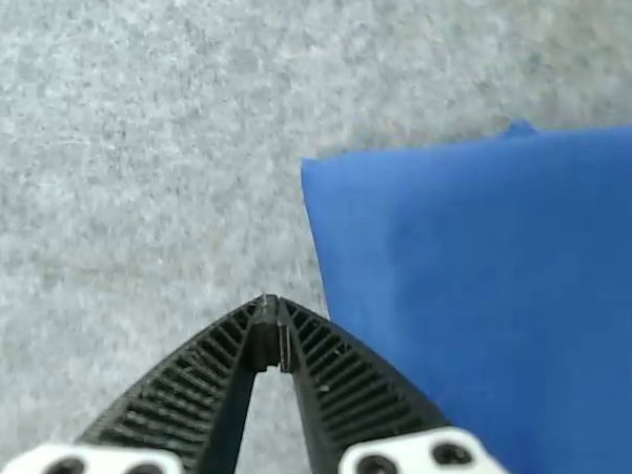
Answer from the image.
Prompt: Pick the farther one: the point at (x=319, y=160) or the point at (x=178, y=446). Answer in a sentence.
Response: My answer is the point at (x=319, y=160).

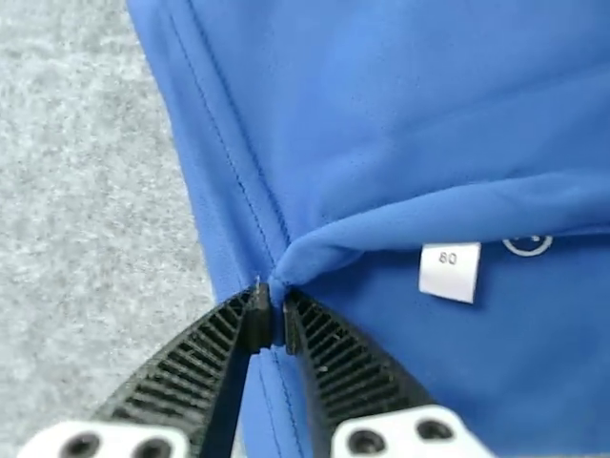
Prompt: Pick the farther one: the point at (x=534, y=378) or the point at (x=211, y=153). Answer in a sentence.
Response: My answer is the point at (x=211, y=153).

